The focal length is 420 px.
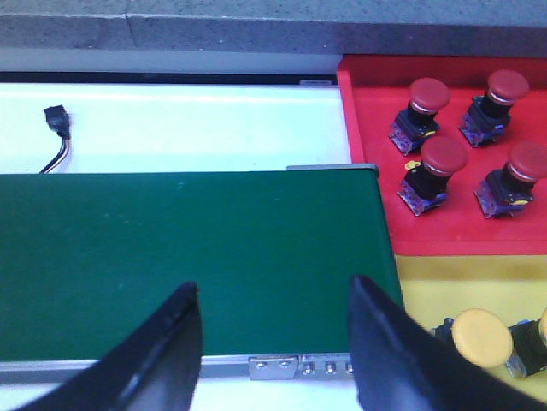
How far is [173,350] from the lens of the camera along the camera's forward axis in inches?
3.34

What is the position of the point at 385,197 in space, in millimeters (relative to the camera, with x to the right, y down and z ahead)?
(114, 2, 419)

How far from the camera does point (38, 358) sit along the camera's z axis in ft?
0.881

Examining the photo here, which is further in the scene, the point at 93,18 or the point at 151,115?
the point at 151,115

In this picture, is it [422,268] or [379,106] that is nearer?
[422,268]

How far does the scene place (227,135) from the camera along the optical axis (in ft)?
1.505

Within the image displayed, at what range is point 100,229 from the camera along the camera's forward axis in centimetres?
31.7

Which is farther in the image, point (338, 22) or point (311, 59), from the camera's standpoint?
point (311, 59)

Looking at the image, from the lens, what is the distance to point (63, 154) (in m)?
0.432

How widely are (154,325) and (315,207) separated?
25.3 cm

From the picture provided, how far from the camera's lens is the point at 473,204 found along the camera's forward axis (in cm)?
41.6

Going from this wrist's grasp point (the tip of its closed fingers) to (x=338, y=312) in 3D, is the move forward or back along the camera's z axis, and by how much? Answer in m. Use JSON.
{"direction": "forward", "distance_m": 0.174}

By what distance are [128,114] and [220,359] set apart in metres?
0.305

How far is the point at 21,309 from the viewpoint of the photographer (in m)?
0.283

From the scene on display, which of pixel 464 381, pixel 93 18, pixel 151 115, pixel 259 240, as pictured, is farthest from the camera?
pixel 151 115

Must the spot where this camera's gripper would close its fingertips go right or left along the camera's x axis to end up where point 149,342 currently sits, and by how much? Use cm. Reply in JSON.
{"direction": "left", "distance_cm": 2.6}

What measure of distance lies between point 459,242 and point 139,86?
0.379 metres

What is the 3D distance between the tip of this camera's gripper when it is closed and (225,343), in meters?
0.176

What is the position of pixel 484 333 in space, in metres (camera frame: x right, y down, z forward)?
(0.138, 0.089, 0.275)

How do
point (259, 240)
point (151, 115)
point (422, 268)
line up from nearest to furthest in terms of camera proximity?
point (259, 240) < point (422, 268) < point (151, 115)

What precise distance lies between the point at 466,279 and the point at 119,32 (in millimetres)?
403

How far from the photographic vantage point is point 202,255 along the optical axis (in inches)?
12.16

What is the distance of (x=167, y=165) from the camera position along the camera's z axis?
0.435 m

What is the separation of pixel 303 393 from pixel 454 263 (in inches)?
6.46

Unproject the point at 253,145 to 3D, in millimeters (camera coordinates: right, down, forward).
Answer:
(-19, -54, 452)

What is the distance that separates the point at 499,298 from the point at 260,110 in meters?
0.302

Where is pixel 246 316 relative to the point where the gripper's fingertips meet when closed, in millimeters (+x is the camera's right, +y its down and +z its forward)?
(-19, 50, 170)
